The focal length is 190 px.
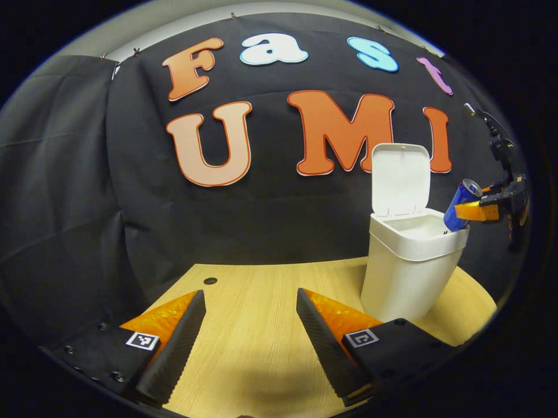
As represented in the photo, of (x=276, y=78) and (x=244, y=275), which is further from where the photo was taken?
(x=244, y=275)

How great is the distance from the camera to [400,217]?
40.5 cm

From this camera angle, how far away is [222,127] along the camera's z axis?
519mm

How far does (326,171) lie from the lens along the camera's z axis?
570mm

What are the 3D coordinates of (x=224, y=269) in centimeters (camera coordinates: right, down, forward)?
(-21.6, 27.9, 69.4)

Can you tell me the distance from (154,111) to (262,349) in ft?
3.085

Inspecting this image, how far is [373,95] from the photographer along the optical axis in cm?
46.0

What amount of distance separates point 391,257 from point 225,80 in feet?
2.366

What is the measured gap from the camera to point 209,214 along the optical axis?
61.6 centimetres

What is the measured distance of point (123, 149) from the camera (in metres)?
0.450

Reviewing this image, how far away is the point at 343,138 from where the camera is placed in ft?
1.723

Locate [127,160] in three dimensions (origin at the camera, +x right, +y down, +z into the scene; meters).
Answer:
(-0.514, -0.199, 0.471)

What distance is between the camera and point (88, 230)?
1.115 feet

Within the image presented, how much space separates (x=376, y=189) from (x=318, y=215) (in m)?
0.249

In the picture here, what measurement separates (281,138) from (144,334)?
58.2 centimetres

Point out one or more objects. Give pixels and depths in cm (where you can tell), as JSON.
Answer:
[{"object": "white desktop bin", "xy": [410, 272]}, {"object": "wooden table", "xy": [255, 326], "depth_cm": 40.1}]
